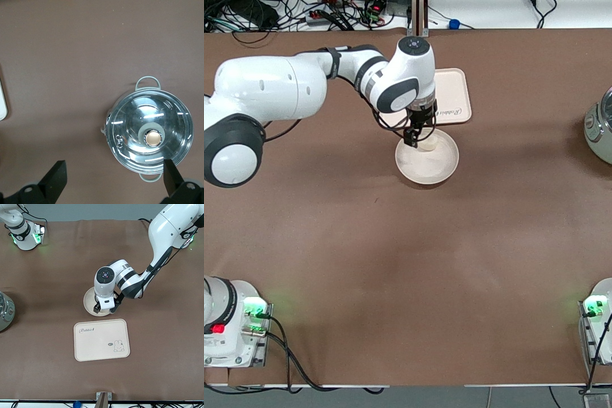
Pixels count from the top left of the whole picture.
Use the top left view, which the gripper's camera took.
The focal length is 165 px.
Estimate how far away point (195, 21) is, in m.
0.56
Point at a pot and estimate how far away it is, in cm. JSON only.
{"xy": [149, 135], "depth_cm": 41.0}
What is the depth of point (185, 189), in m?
0.10
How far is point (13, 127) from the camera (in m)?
0.59
